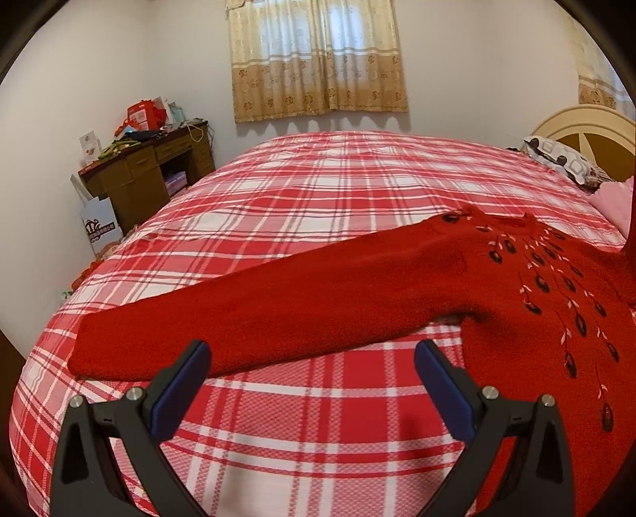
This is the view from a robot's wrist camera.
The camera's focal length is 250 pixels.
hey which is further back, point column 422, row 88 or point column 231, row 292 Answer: Point column 422, row 88.
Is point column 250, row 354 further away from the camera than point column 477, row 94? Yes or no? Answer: No.
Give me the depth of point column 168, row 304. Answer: 204 millimetres.
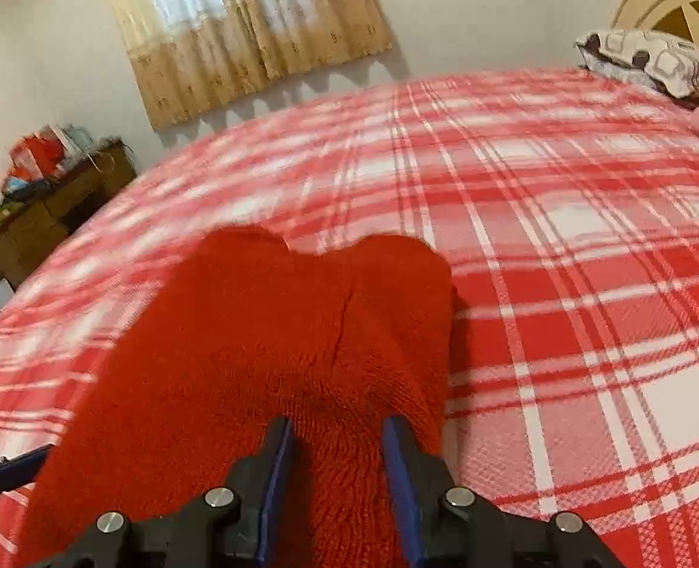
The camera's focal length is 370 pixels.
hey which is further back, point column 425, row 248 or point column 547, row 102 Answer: Point column 547, row 102.
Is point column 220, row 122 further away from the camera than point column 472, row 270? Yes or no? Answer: Yes.
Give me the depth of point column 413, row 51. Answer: 1774 millimetres.
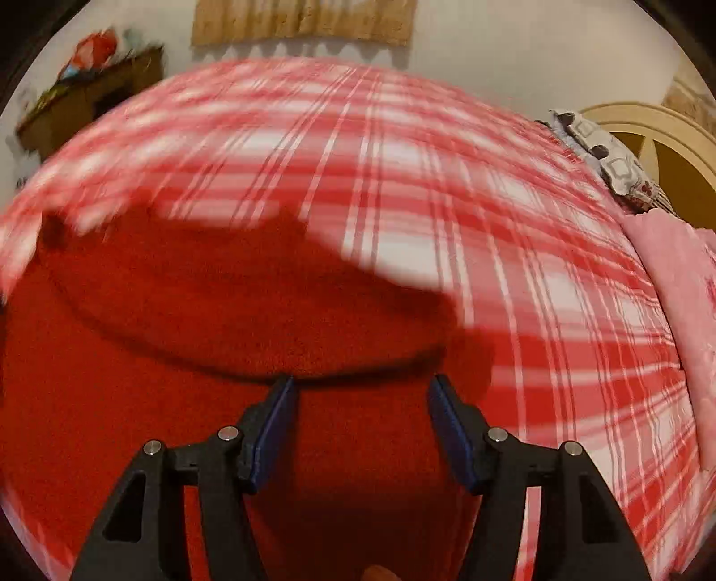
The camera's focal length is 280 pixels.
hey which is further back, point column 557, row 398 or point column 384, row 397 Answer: Point column 557, row 398.
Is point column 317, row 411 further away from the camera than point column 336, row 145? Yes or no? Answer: No.
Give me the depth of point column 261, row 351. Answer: 141 millimetres.
